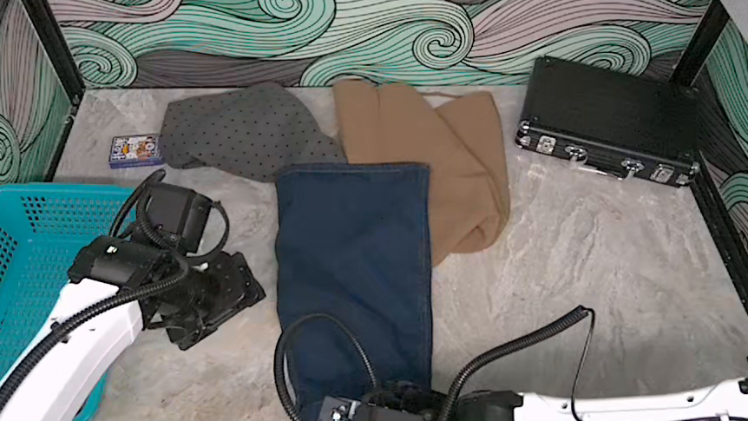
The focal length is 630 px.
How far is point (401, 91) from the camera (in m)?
1.221
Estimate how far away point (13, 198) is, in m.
0.969
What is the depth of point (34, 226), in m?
1.001
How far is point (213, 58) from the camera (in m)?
1.228
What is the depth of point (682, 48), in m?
1.200
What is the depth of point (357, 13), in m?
1.153
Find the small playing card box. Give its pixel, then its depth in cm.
(124, 151), 111.5 cm
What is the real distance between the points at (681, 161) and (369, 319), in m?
0.588
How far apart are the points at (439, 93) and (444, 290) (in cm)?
42.2
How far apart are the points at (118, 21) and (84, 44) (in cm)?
9.0
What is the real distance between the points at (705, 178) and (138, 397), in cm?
103.8
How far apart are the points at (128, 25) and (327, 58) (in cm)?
37.5
